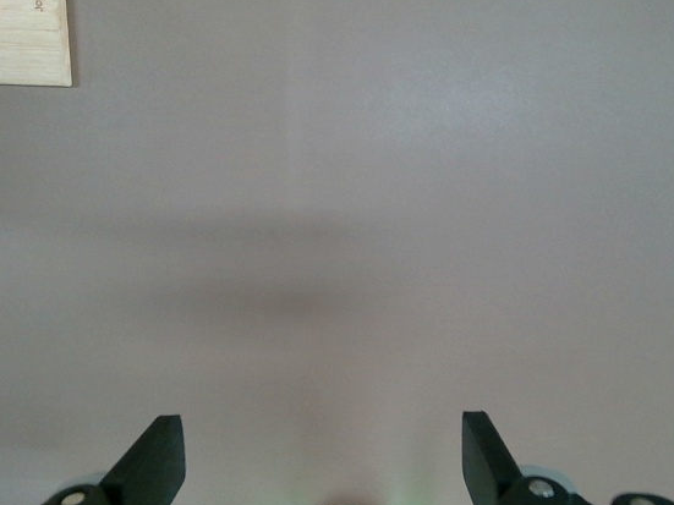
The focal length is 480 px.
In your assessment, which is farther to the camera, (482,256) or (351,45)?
(482,256)

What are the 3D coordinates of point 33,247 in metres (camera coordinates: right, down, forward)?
(-0.414, -0.007, 0.659)

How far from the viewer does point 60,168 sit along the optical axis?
0.631 metres

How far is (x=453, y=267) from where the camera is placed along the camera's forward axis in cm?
62.3

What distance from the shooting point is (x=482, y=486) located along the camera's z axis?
12.5 cm

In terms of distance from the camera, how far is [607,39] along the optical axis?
545 millimetres

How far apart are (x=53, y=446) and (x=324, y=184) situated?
0.575m

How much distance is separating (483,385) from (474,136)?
343 millimetres

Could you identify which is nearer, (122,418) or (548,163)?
(548,163)

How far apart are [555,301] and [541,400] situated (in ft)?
0.485

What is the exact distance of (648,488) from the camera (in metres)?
0.676

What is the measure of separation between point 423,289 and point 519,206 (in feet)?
0.538

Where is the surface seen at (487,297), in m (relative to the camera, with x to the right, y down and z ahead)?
(0.203, 0.061, 0.629)

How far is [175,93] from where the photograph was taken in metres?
0.598

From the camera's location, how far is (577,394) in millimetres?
651

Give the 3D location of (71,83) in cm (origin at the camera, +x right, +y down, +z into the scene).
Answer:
(-33.5, -21.3, 60.4)

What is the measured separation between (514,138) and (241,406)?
0.525 m

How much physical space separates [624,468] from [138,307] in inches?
28.97

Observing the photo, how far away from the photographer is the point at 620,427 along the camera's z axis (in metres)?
0.657

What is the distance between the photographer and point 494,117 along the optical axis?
57.6 centimetres

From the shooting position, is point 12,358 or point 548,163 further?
point 12,358
